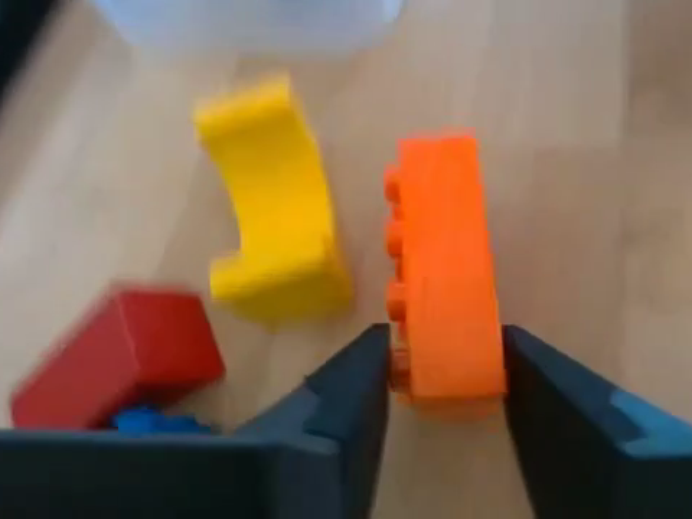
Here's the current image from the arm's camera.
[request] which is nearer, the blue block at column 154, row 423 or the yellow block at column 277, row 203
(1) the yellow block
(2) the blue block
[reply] 2
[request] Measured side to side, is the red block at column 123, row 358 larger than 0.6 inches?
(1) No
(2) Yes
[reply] 2
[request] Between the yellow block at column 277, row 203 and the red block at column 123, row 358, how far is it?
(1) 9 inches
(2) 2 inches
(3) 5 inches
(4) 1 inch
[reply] 2
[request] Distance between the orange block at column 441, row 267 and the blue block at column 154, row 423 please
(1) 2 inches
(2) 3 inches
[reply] 2
